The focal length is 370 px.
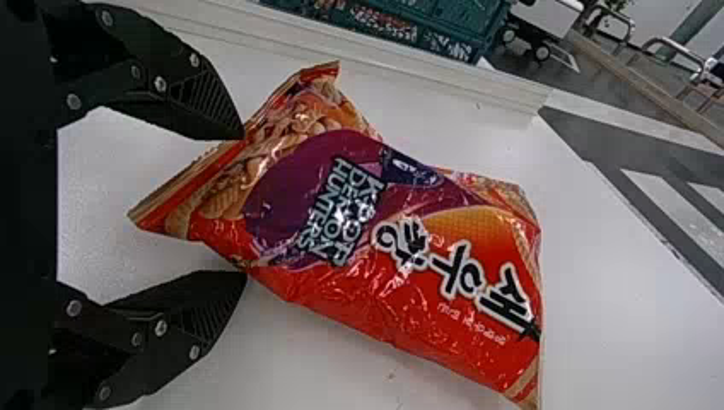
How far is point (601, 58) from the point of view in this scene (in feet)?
21.49

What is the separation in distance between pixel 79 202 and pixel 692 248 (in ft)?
10.00

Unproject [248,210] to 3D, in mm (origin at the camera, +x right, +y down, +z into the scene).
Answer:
(-54, 3, 167)

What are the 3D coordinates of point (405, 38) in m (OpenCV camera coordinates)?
(0.048, -0.211, 0.472)

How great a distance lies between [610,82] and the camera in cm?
549.2

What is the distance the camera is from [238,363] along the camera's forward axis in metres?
0.17

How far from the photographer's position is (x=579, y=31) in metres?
7.55

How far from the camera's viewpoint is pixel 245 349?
0.569 ft

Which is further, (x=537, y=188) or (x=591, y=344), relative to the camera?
(x=537, y=188)

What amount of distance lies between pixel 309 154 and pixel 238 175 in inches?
1.39

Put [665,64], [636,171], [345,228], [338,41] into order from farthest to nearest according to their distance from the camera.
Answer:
[665,64]
[636,171]
[338,41]
[345,228]

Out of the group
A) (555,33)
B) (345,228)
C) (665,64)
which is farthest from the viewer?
(665,64)

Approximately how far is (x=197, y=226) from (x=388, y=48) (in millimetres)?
359

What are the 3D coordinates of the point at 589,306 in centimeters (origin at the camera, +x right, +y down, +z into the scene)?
(17.5, 8.2, 29.1)

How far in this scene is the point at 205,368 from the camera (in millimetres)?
162

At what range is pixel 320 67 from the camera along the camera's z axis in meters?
0.26

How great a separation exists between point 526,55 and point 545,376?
17.139 ft

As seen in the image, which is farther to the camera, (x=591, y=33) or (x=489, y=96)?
(x=591, y=33)

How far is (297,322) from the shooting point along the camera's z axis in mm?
193

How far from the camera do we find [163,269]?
18.6 centimetres

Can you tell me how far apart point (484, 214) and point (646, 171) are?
3.67 m

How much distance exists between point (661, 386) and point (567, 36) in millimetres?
8439
